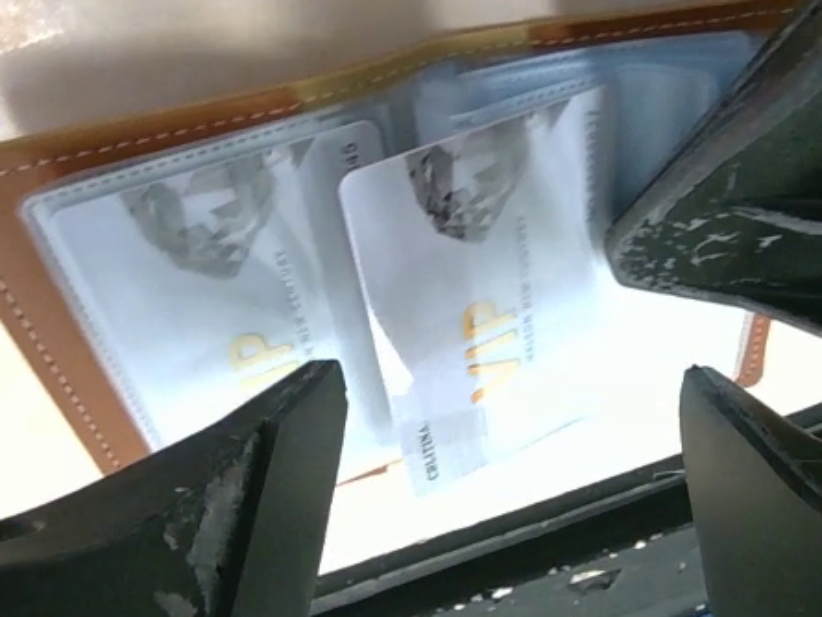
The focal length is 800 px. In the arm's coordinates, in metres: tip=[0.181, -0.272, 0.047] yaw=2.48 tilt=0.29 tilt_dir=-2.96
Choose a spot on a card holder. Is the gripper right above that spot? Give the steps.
Card holder: pixel (12, 193)
Going straight down, the gripper lands at: (483, 304)
Gap right in the image: about -0.085 m
Gap up in the image: about 0.031 m
Image right, in the arm's axes = (cos(yaw), sin(yaw)) = (cos(2.48), sin(2.48)) = (-0.789, 0.614)
Image up, in the arm's axes = (-sin(yaw), cos(yaw)) = (-0.614, -0.789)
Move = gap right * image right + gap up * image up = -0.085 * (-0.789, 0.614) + 0.031 * (-0.614, -0.789) = (0.048, -0.077) m
Goal = tip + move = (0.181, -0.272) + (0.048, -0.077) = (0.229, -0.349) m
Distance to move = sqrt(0.048^2 + (-0.077)^2) = 0.091 m
Lined up (within 0.02 m)? 0.091 >= 0.02, so no
